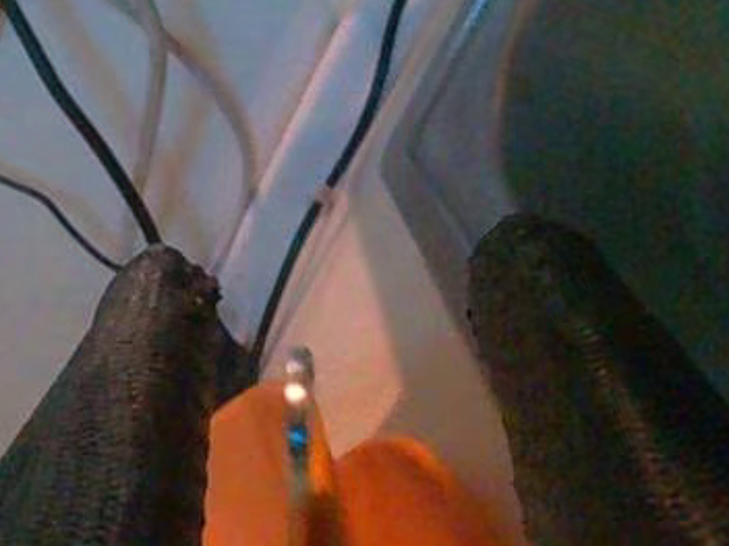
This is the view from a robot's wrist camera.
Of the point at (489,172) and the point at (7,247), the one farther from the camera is the point at (7,247).
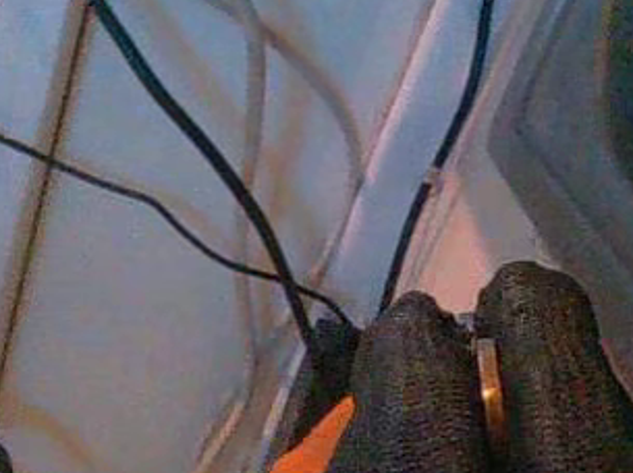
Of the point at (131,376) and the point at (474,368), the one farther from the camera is the point at (131,376).
